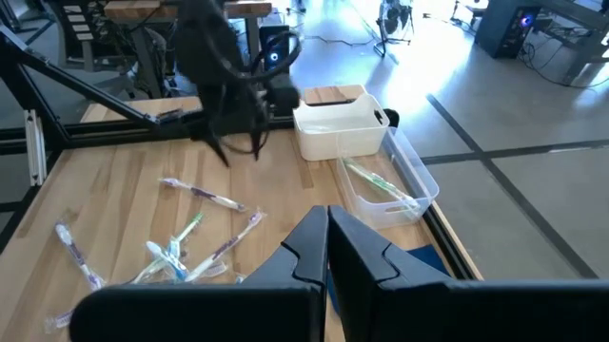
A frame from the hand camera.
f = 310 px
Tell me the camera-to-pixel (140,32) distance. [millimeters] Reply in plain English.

Roughly 1504 mm from the viewpoint.

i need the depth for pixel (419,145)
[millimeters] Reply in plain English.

2043 mm or so.

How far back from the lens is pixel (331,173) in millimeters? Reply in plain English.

That's 653 mm.

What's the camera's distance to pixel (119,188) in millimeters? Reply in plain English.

Maybe 609 mm.

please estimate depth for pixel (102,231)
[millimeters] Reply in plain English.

Its depth is about 536 mm.

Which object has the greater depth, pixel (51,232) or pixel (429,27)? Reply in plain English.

Probably pixel (429,27).

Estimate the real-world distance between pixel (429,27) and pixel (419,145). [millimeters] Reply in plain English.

I get 2411 mm.

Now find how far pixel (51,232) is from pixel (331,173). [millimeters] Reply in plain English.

The distance is about 520 mm.

